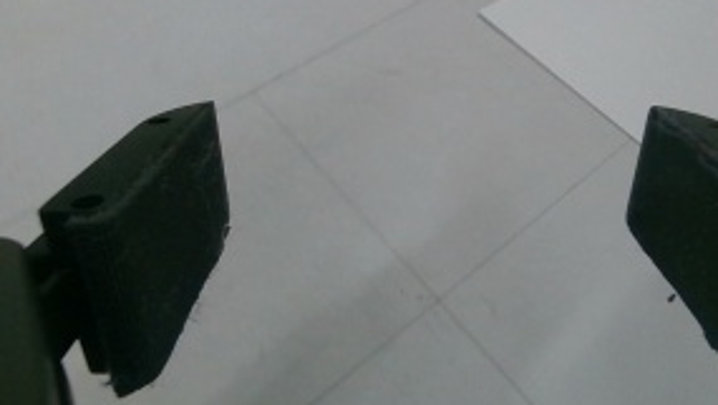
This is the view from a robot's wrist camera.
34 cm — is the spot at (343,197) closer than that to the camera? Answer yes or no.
yes
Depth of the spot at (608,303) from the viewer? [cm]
Its depth is about 14.7 cm.
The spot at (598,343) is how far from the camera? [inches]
About 5.6 in from the camera.
